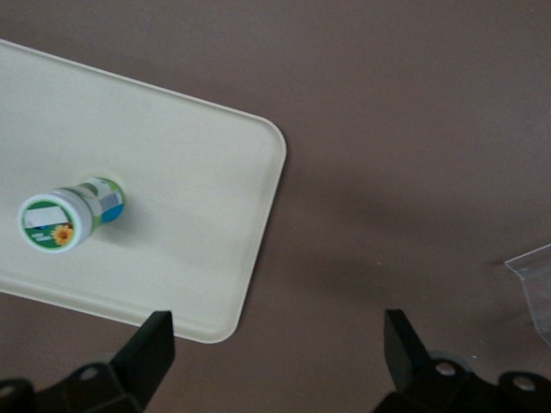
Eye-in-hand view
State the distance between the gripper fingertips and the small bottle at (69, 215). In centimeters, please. 24.7
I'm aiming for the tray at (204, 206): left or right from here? left
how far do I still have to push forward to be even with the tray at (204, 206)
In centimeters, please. 23.8
